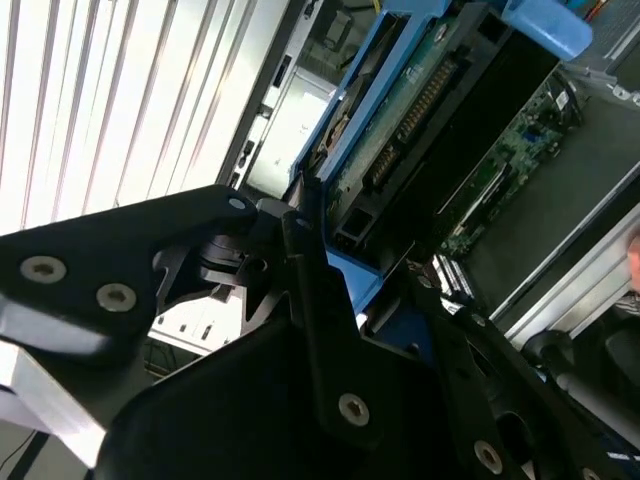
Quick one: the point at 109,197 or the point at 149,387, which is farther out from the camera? the point at 109,197
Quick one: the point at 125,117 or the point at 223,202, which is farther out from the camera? the point at 125,117
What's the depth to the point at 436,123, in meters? about 0.109 m
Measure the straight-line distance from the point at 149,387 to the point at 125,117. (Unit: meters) about 0.533 m
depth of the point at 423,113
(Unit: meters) about 0.110 m
